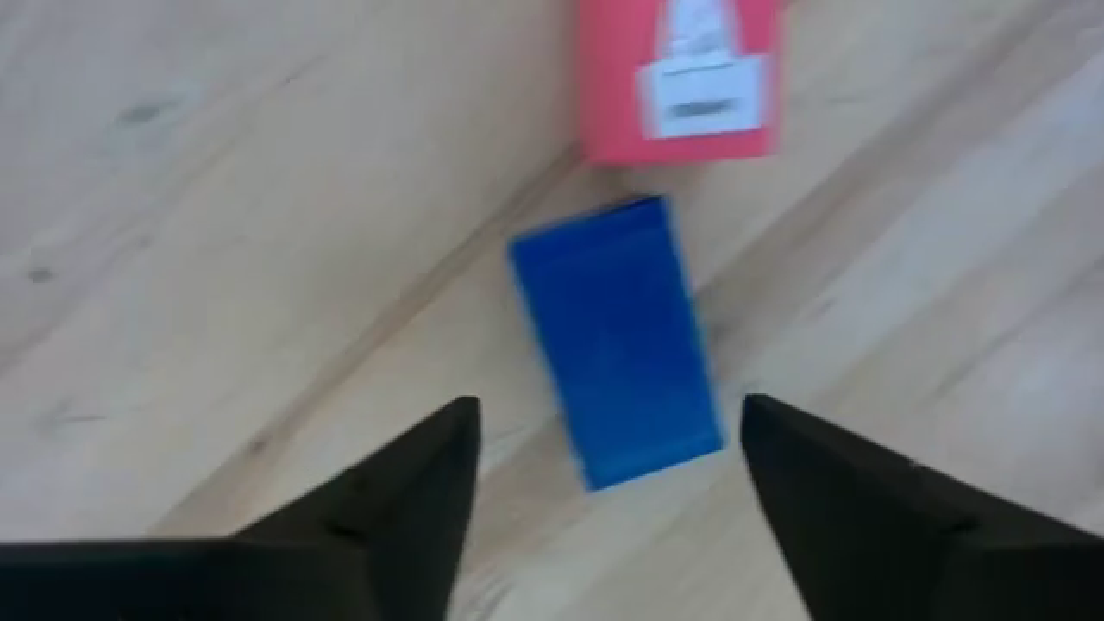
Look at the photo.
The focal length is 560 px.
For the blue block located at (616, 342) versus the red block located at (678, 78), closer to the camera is the red block.
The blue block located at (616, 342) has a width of 3 cm.
